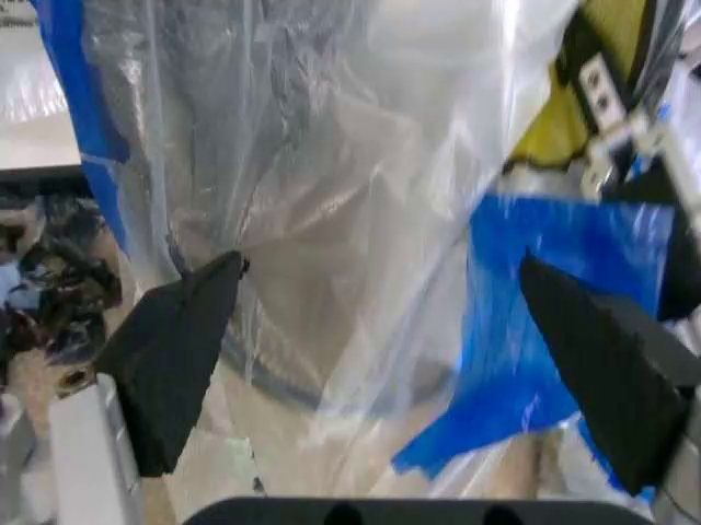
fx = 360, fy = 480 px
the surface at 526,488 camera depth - 0.643 meters
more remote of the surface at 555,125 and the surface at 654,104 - the surface at 555,125
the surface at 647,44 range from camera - 0.173 meters
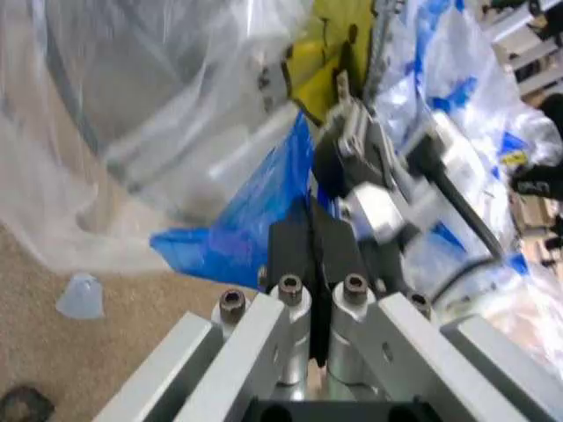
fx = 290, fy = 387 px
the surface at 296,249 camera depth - 0.110 meters
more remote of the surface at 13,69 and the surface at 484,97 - the surface at 484,97
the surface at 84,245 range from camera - 0.441 meters
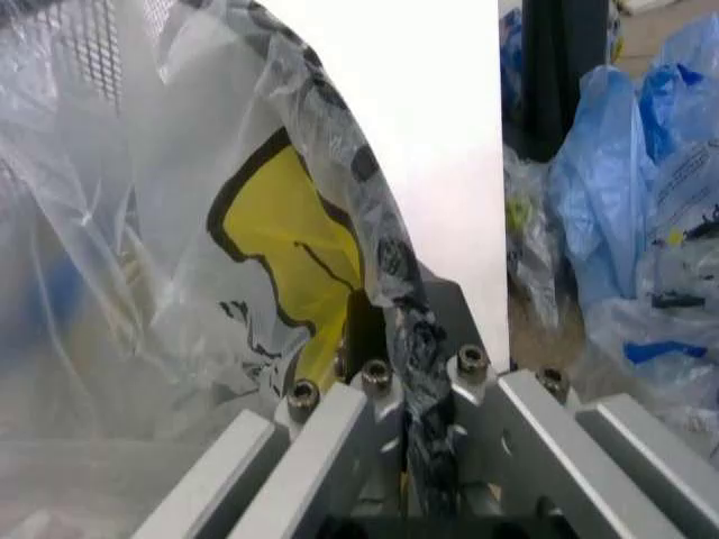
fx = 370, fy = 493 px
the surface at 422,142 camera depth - 0.444 meters
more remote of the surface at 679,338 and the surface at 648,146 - the surface at 648,146
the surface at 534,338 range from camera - 0.658 meters
